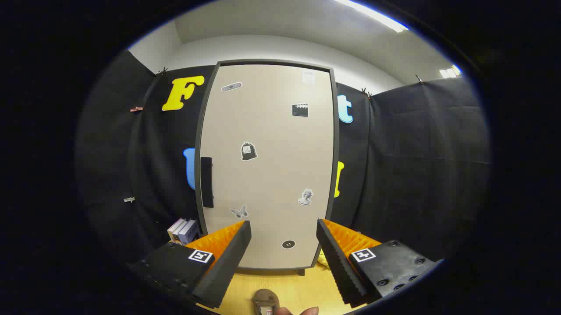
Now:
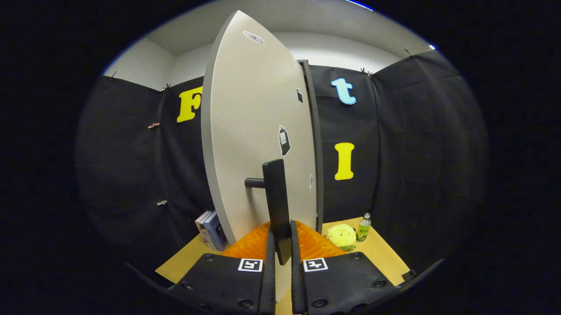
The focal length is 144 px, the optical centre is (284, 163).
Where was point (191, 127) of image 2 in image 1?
[175, 119]
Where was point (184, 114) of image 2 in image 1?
[171, 103]
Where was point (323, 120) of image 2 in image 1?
hidden
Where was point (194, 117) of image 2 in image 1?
[182, 108]
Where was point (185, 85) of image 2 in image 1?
[181, 72]
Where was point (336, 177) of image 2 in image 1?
hidden
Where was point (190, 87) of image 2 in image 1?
[186, 75]
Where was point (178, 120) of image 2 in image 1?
[163, 107]
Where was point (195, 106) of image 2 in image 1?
[186, 96]
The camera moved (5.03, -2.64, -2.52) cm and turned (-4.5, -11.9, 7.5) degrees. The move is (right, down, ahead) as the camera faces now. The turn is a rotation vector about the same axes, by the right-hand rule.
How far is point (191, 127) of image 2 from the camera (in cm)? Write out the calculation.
Match in image 1: (175, 119)
Lens distortion: too large to triangulate
Depth ≈ 78.9 cm
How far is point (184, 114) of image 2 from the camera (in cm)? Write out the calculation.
Match in image 1: (171, 103)
Lens distortion: too large to triangulate
Depth ≈ 76.5 cm
